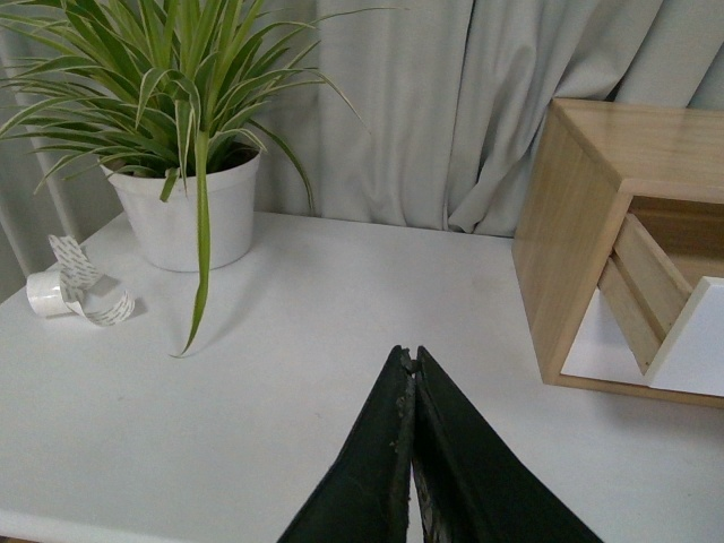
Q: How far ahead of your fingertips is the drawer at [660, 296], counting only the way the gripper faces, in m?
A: The drawer at [660, 296] lies ahead of the gripper tips, along the gripper axis, by 0.150 m.
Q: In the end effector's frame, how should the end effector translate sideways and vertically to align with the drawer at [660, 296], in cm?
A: In gripper coordinates, pointing the fingers straight at the drawer at [660, 296] calls for a shift of 17.1 cm right and 7.9 cm down.
